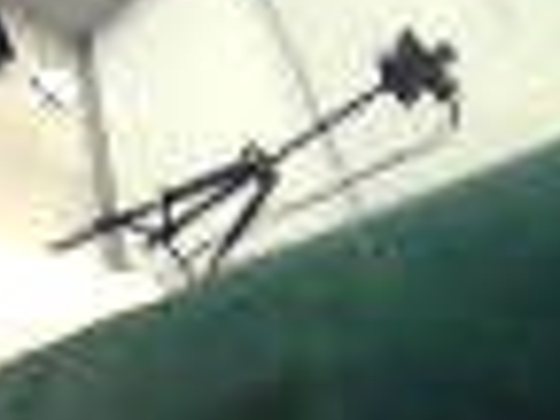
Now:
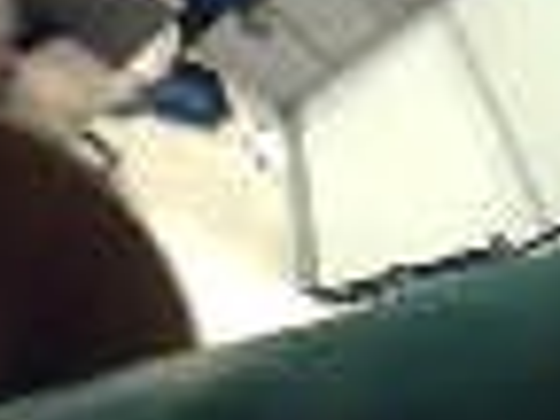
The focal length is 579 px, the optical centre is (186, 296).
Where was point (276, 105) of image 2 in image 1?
[68, 38]
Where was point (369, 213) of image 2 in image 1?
[158, 142]
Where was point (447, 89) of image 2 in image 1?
[230, 5]
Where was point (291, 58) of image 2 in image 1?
out of view
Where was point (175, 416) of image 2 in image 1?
on the gripper
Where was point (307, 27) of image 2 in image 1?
out of view
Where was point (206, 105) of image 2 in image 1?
out of view
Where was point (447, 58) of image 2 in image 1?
out of view
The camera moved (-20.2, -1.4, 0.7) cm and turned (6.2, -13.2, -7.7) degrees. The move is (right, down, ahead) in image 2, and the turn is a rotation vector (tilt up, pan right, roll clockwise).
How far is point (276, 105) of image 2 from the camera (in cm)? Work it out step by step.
Match in image 1: (68, 38)
Lens distortion: too large to triangulate
Depth ≈ 248.1 cm
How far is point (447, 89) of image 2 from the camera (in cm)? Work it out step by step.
Match in image 1: (230, 5)
Lens distortion: too large to triangulate
Depth ≈ 180.2 cm
